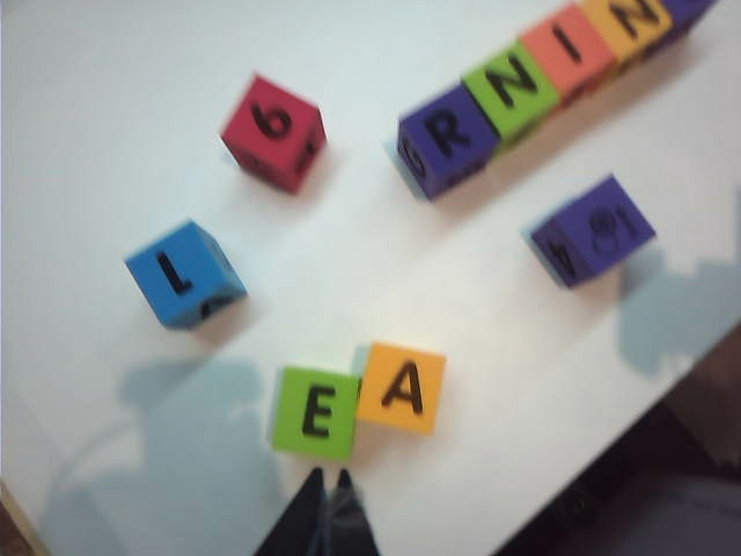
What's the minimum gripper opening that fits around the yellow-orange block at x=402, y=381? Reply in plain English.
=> Around 4.9 centimeters, I'd say.
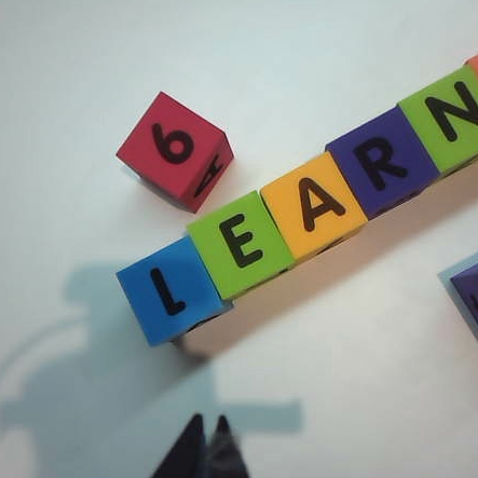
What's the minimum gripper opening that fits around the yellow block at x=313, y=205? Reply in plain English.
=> Around 4.8 centimeters, I'd say.
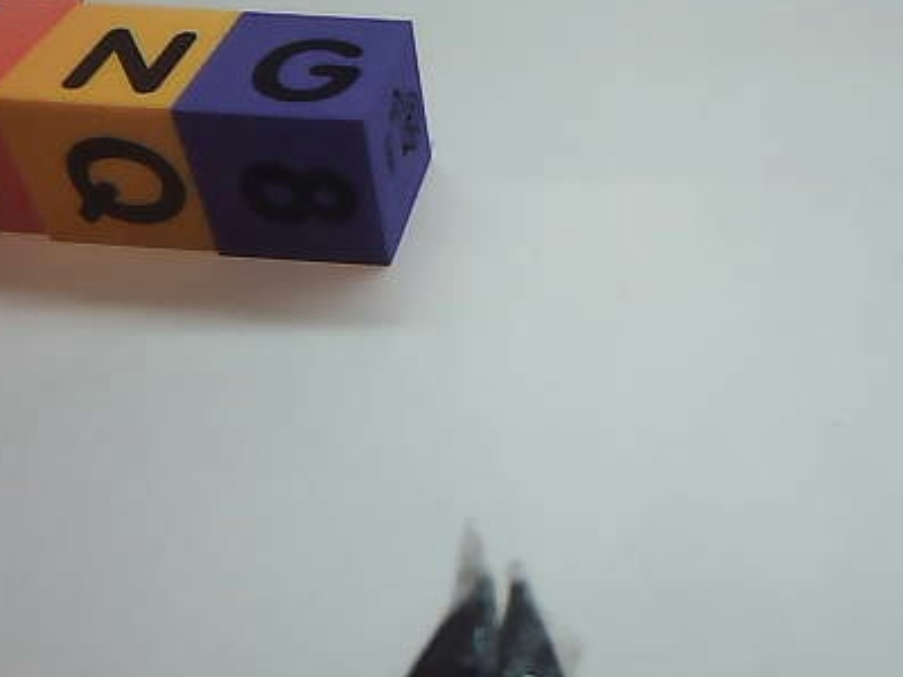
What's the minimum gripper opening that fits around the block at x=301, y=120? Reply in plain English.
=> Around 7.5 centimeters, I'd say.
